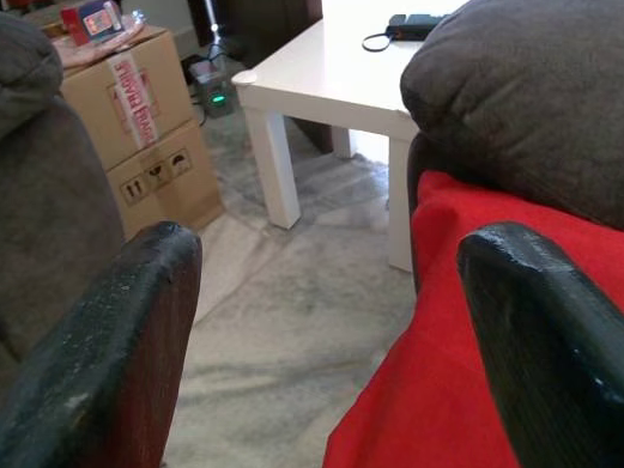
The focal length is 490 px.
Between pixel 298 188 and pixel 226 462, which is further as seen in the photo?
pixel 298 188

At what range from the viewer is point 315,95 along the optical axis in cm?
75.7

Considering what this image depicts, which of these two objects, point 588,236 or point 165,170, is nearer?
point 588,236

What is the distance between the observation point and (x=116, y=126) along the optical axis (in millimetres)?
840

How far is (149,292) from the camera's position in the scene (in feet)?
0.24

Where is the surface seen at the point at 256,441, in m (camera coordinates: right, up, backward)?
(-0.084, -0.312, -0.734)

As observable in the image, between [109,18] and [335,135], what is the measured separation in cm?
57.0

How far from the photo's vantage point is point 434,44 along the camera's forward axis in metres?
0.36

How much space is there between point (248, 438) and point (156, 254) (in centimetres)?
72.6

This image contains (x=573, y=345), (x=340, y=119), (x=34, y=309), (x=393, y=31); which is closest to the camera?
(x=573, y=345)

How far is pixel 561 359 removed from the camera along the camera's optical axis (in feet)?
0.22

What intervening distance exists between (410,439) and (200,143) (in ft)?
2.57

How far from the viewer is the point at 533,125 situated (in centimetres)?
30.5

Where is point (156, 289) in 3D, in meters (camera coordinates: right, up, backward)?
(-0.024, -0.008, -0.074)

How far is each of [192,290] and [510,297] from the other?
6.0 centimetres

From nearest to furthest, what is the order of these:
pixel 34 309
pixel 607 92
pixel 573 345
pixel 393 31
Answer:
pixel 573 345, pixel 607 92, pixel 34 309, pixel 393 31

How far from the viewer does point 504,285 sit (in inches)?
3.27

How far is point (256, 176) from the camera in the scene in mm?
1185

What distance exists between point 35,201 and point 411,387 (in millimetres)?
497

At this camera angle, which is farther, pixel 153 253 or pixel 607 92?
pixel 607 92

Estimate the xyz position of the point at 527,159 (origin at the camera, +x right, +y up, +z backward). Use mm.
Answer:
(140, 48, -314)

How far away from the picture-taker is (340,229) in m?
1.02

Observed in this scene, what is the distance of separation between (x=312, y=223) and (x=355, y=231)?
97 mm
